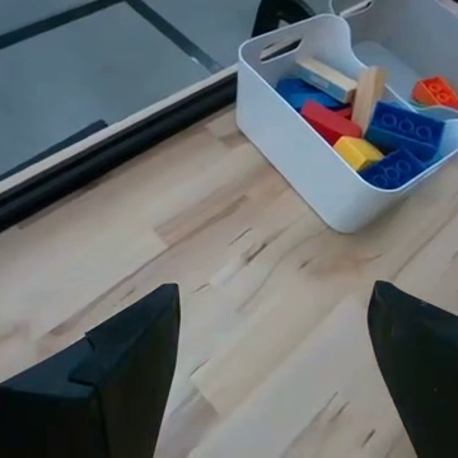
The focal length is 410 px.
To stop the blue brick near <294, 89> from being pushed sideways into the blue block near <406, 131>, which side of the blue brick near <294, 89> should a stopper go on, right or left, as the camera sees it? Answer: right
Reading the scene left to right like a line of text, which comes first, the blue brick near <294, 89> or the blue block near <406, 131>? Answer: the blue brick
